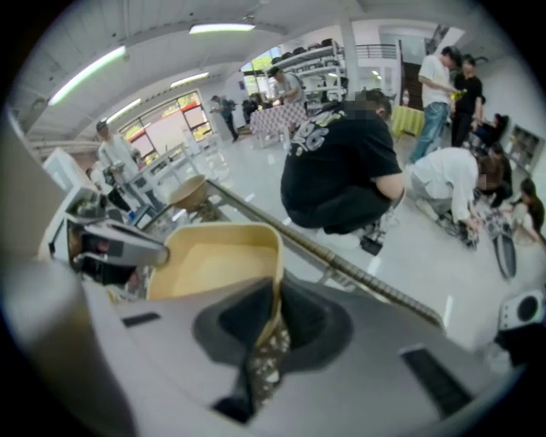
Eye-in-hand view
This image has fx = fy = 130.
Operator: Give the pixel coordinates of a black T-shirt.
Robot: <341, 162>
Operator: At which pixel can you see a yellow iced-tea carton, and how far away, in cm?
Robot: Not in frame.
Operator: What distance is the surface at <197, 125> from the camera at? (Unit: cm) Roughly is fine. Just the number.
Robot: 435
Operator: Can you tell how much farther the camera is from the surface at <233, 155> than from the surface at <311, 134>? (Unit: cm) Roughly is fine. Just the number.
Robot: 233
